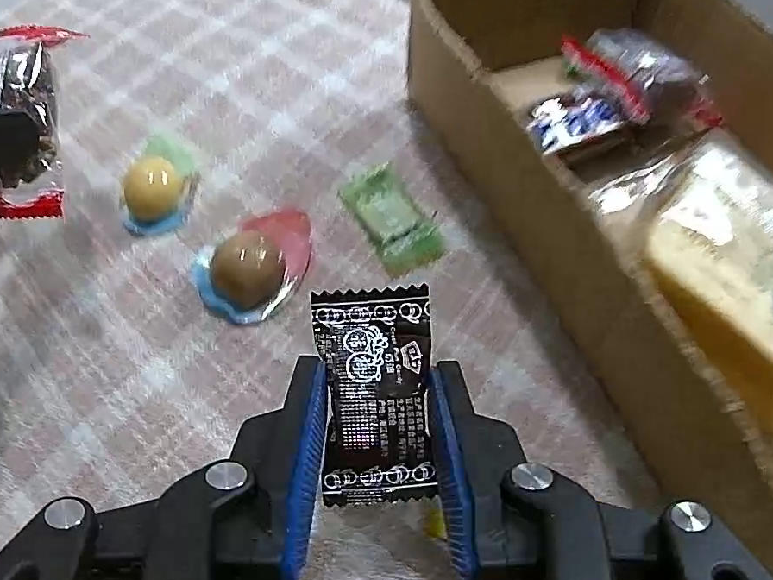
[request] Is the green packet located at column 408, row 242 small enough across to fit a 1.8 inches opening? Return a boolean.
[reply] True
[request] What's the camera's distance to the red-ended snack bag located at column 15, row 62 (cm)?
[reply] The camera is 14.4 centimeters from the red-ended snack bag located at column 15, row 62.
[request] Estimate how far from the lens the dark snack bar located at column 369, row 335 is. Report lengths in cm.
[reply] About 11.9 centimeters.
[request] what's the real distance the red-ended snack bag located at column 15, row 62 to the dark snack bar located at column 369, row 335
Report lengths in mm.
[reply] Just about 148 millimeters.
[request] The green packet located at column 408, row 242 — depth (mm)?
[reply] About 205 millimeters.
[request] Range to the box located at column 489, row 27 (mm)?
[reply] 235 millimeters from the camera.
